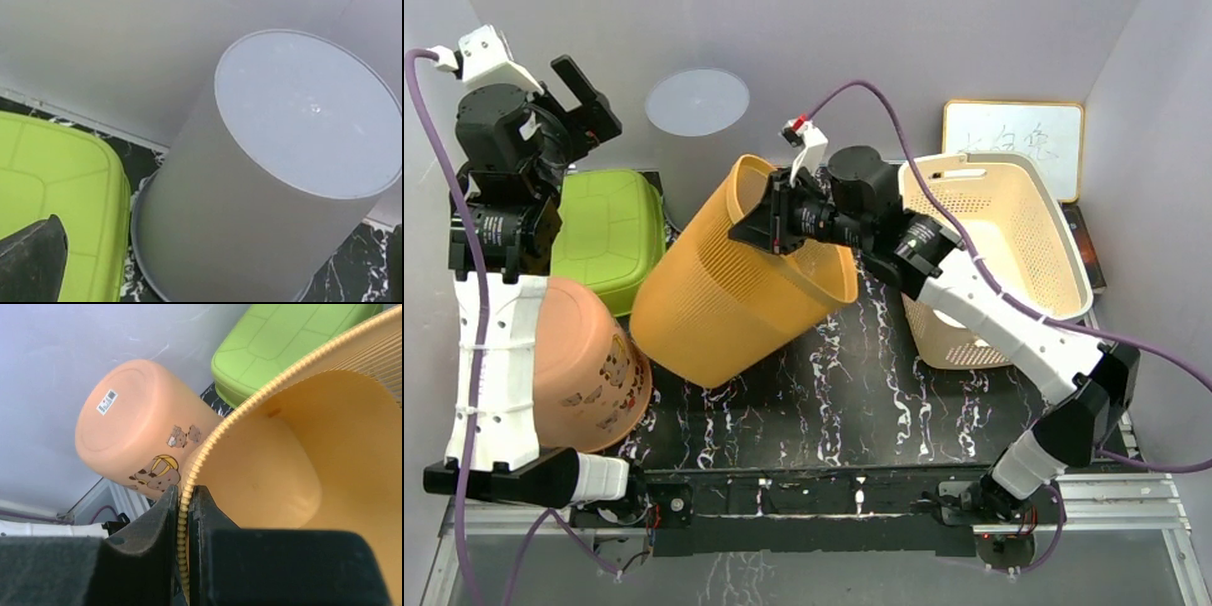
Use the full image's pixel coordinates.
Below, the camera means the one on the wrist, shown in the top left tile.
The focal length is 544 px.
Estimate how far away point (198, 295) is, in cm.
59.3
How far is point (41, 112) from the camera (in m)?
0.72
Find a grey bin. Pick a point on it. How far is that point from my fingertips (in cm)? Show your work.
Where the fingertips would meet: at (223, 237), depth ≈ 14.9 cm
Grey bin: at (273, 188), depth ≈ 44.1 cm
Ahead = object depth − fingertip depth = 44.1 − 14.9 = 29.2 cm
Right of the fingertips ≈ 3.7 cm
Down from the fingertips ≈ -0.2 cm
Distance = √(ahead² + right² + down²) = √(29.2² + 3.7² + (-0.2)²) = 29.4 cm
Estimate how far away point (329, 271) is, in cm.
72.6
